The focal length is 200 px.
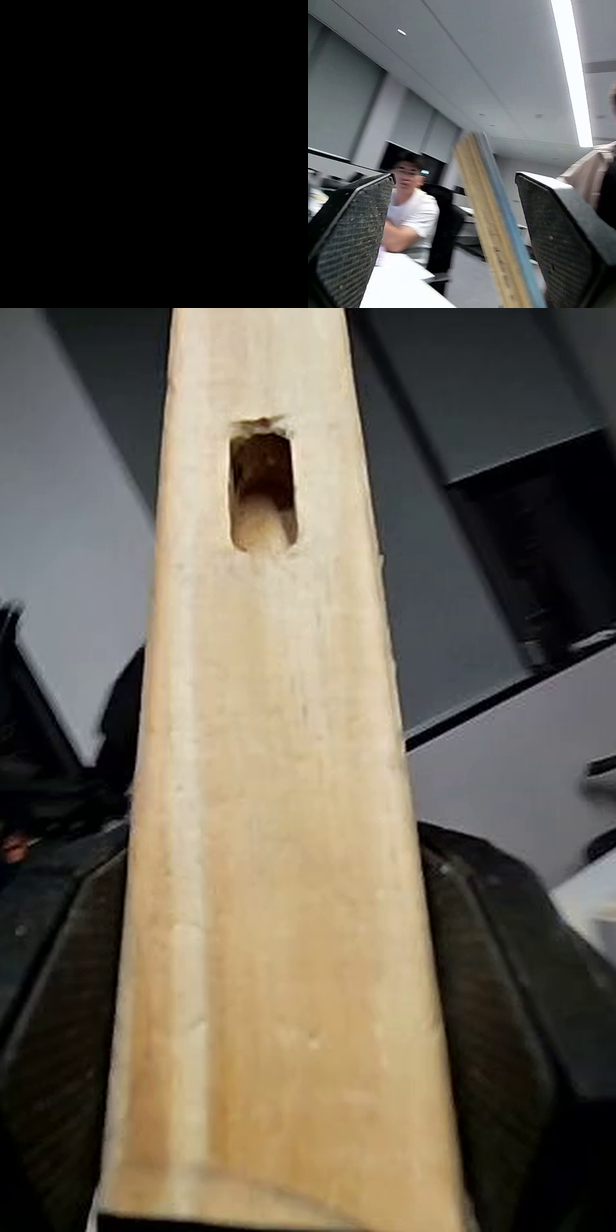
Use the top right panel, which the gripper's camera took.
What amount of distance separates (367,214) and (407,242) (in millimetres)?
1023

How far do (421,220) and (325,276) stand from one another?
107.9 cm

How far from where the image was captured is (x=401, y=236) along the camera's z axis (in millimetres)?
952

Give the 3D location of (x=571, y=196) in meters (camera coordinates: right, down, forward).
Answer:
(0.036, 0.014, 0.067)

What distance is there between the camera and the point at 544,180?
7.8 centimetres

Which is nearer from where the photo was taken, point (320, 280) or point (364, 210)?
point (320, 280)

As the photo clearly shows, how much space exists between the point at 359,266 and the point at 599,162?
1.02 m

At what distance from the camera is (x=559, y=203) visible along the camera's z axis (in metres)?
0.06

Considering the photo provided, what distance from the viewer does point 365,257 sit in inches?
2.71

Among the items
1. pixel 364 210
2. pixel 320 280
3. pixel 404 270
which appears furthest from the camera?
pixel 404 270

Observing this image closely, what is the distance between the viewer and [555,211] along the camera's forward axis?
6.5 cm

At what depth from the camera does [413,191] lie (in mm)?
1161

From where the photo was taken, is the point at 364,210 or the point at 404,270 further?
the point at 404,270

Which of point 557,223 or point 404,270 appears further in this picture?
point 404,270

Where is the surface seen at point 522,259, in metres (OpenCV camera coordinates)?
(0.033, 0.057, 0.106)

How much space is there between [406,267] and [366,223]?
91.5cm

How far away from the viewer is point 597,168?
0.88 metres

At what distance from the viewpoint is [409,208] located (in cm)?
110.0

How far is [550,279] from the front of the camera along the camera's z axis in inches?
2.70

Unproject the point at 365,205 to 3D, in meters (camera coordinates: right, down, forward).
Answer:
(-0.034, 0.019, 0.068)

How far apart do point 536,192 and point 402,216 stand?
3.660 feet

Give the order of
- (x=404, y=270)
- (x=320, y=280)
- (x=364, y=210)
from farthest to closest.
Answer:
(x=404, y=270)
(x=364, y=210)
(x=320, y=280)

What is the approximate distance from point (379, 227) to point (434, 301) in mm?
750
